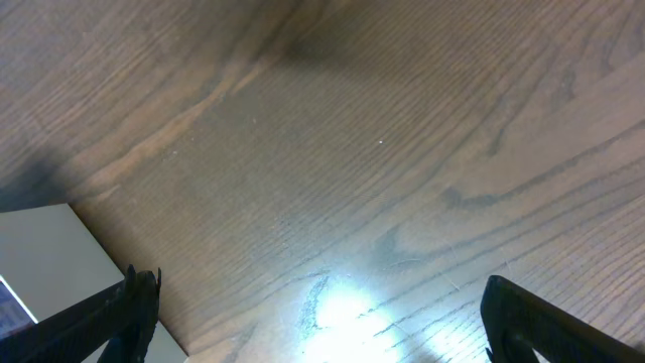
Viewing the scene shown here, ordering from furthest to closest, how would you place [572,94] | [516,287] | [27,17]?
1. [27,17]
2. [572,94]
3. [516,287]

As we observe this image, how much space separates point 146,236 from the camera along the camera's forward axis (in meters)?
0.310

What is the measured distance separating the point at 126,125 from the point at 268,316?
22.3 centimetres

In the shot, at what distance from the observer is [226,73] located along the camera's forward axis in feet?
0.966

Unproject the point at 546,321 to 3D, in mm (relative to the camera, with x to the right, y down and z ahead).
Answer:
(49, 30, 70)

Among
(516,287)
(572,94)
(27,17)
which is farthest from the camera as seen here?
(27,17)

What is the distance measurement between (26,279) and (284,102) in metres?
0.236

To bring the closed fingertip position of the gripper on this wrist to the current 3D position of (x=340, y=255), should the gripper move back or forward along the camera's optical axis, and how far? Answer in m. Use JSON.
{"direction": "forward", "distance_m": 0.199}

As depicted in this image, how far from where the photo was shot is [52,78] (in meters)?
0.311

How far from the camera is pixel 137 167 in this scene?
0.307 meters

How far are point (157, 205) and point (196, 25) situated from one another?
0.555ft

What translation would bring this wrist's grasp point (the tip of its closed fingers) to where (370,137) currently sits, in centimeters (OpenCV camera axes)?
(4.5, -7.2, 19.1)

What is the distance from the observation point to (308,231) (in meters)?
0.295

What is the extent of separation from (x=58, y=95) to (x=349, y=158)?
0.284 meters

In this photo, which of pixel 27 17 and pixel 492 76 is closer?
pixel 492 76

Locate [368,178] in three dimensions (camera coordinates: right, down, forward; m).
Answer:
(0.043, -0.001, 0.288)

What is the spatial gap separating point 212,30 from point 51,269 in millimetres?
238

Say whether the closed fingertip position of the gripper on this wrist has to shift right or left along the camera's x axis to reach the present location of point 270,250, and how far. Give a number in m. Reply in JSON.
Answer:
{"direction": "left", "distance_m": 0.044}

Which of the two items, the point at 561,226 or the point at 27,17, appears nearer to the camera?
the point at 561,226

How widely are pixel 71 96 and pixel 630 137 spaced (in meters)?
0.497

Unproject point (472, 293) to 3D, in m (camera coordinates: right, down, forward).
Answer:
(0.134, 0.100, 0.285)

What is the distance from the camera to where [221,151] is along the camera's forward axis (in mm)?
299

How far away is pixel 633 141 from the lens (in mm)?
266

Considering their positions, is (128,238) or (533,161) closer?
(533,161)

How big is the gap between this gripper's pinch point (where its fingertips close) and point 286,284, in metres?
0.216

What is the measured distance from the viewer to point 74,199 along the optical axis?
0.315 m

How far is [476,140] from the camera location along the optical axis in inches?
10.94
